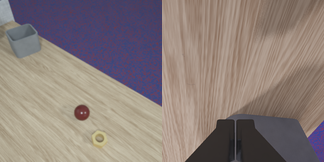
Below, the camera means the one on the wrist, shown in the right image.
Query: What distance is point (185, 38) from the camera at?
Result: 10.6 cm
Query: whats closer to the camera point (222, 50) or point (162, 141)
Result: Point (222, 50)
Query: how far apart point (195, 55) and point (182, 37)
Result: 1.6 cm
